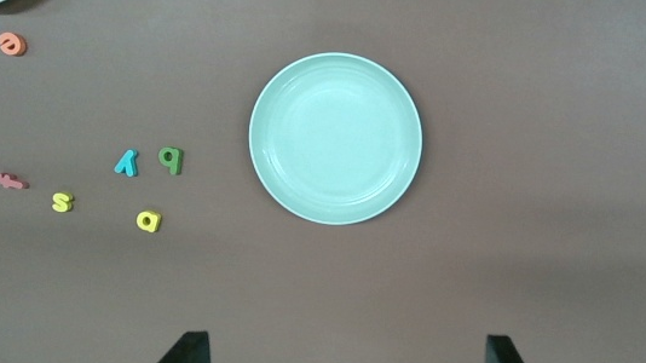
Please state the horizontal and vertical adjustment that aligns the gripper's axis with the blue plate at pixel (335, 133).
You'd move 4.1 centimeters left and 6.3 centimeters up.
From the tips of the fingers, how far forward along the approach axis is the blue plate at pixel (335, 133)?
Around 40.2 centimeters forward.
